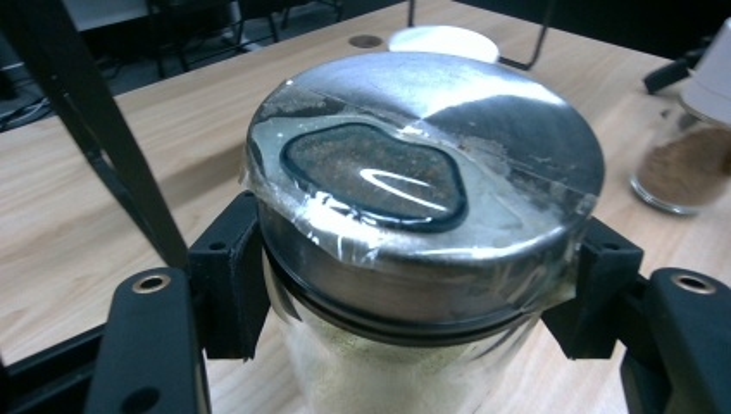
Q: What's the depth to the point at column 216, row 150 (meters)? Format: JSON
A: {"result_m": 0.340}
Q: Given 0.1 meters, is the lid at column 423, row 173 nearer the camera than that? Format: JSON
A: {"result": true}
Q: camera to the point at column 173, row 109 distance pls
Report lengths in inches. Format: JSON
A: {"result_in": 15.4}
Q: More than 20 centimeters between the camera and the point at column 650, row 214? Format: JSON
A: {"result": true}
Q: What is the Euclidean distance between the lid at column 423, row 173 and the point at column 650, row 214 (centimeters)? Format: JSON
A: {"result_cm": 30.7}
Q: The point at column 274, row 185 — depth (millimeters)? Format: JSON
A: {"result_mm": 68}
